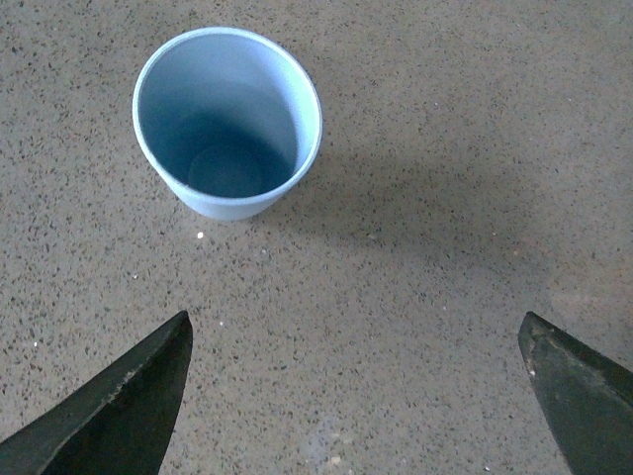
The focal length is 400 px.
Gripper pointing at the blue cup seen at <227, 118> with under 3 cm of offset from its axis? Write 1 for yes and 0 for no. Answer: 0
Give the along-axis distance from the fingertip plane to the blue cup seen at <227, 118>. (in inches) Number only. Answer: 6.4
